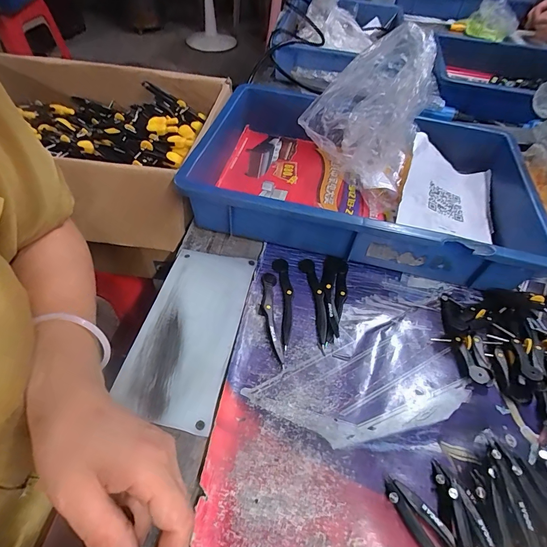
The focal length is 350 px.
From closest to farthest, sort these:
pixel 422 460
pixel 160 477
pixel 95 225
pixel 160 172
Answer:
1. pixel 160 477
2. pixel 422 460
3. pixel 160 172
4. pixel 95 225

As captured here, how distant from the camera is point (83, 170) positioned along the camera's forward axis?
1.369 feet

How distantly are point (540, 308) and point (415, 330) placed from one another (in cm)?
15.1

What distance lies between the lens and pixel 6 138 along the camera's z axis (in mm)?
237

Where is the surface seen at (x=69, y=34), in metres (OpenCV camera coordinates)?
(-1.131, -1.330, 1.920)

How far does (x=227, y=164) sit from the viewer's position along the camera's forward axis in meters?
0.534

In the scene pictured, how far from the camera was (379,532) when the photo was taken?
26.6 cm

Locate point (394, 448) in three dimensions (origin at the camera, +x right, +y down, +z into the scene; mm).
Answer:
(107, 154, 304)

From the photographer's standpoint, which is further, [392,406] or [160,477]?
[392,406]

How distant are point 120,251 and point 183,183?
8.21 inches

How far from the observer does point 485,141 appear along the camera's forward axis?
0.533m

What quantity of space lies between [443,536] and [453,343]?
176mm

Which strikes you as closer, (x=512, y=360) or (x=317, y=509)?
(x=317, y=509)

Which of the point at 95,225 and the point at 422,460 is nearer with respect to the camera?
the point at 422,460

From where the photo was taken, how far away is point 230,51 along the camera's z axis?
2.150 m

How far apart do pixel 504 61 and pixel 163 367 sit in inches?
39.00

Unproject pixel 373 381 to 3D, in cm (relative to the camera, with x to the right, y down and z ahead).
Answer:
(9.9, 10.7, 34.1)

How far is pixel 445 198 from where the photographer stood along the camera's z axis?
500mm

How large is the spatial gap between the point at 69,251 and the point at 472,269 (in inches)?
16.66

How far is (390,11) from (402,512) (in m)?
1.111

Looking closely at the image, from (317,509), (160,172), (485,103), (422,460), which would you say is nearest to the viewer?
(317,509)

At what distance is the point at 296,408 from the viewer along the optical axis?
321mm

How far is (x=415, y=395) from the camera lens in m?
0.335
